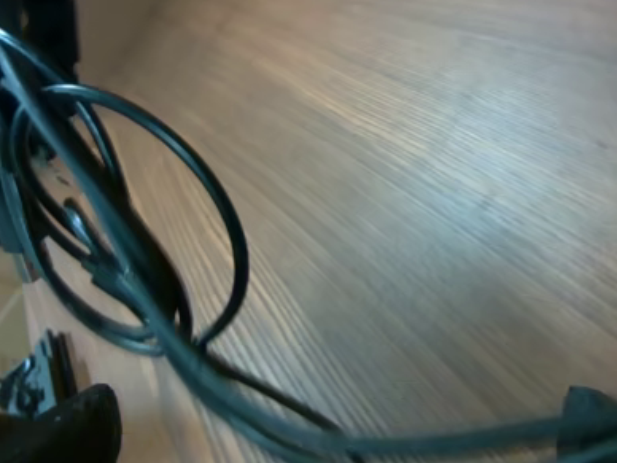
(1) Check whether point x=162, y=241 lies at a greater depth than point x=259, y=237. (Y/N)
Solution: Y
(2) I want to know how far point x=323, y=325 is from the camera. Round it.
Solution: 34 centimeters
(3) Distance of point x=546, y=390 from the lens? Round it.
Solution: 23 centimeters
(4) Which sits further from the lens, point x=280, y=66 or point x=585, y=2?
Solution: Point x=280, y=66
